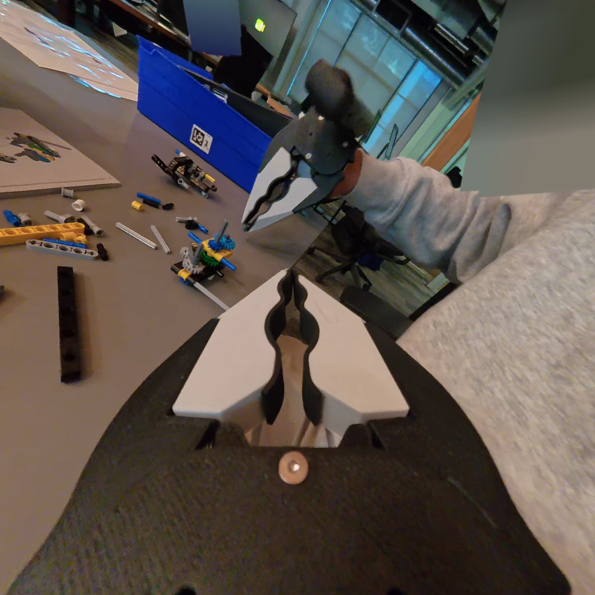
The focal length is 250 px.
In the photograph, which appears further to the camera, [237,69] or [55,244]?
[237,69]

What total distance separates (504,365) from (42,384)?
0.902ft

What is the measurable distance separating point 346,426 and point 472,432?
30mm

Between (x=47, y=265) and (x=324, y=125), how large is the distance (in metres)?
0.283

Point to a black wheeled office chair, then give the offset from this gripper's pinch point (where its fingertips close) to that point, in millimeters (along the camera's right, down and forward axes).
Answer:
[354, 247], offset (510, -432, 2086)

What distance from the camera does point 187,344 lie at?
0.084 metres

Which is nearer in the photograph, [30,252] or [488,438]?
[488,438]

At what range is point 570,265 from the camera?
0.181 meters

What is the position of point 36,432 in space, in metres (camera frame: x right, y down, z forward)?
(-0.123, 0.064, 0.118)

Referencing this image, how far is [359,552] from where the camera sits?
0.040m

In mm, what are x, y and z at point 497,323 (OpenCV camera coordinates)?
(151, 19, 188)

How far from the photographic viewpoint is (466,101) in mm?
4426

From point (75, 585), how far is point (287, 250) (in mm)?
379

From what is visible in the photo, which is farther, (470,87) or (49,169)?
(470,87)

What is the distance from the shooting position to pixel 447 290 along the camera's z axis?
0.654 metres

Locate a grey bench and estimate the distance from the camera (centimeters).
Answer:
(135, 322), 18.1 centimeters

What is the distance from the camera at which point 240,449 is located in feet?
0.175

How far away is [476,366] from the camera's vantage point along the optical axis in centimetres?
17.8

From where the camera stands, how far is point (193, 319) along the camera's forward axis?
21.0 centimetres
